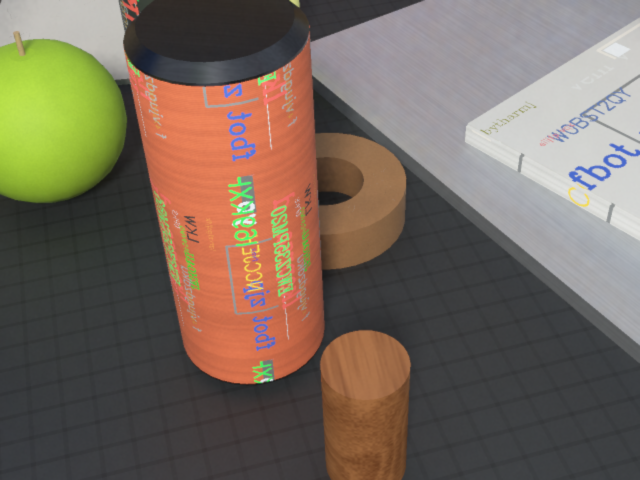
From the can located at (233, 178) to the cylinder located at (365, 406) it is 76 millimetres.
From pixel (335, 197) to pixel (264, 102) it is 160 millimetres.
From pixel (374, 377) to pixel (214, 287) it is 62 millimetres.
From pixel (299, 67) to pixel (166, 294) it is 143 millimetres.
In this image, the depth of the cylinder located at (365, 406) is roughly 272 millimetres.
